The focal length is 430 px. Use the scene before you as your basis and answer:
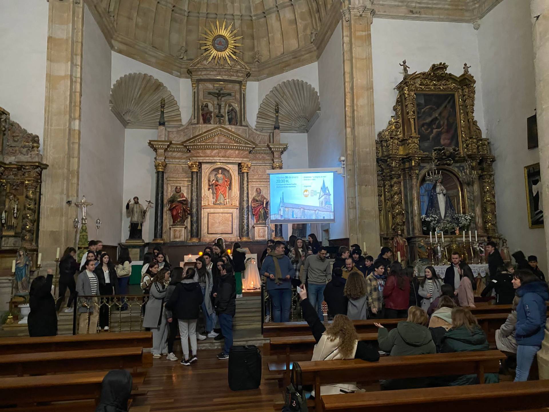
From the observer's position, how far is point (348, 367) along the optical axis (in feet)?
11.9

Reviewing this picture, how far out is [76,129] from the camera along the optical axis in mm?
11125

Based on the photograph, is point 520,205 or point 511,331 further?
point 520,205

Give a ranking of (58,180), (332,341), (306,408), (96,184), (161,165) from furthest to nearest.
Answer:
(161,165) → (96,184) → (58,180) → (332,341) → (306,408)

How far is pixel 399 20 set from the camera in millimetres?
12891

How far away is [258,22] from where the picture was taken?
56.9 ft

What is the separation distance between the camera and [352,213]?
11.8 m

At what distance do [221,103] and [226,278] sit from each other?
11.4 metres

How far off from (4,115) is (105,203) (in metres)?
4.23

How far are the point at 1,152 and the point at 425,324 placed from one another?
32.8 ft

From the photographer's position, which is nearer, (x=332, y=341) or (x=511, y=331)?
(x=332, y=341)

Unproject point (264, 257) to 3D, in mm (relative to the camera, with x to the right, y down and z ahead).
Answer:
(-235, 1183, 10055)

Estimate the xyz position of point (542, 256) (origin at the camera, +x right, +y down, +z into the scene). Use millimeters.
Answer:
(6340, 1187, 10258)

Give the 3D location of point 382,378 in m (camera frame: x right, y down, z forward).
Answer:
(0.96, 1.52, 3.84)

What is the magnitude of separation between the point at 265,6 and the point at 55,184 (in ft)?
35.5

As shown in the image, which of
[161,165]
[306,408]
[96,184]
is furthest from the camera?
[161,165]

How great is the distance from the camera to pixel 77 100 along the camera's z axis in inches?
442

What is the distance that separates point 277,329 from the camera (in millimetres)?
5898

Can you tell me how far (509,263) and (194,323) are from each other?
6001mm

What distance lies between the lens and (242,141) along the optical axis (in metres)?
16.0

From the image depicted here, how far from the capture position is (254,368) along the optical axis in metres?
5.06

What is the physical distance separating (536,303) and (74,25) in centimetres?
1187

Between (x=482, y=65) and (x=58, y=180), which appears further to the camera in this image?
(x=482, y=65)
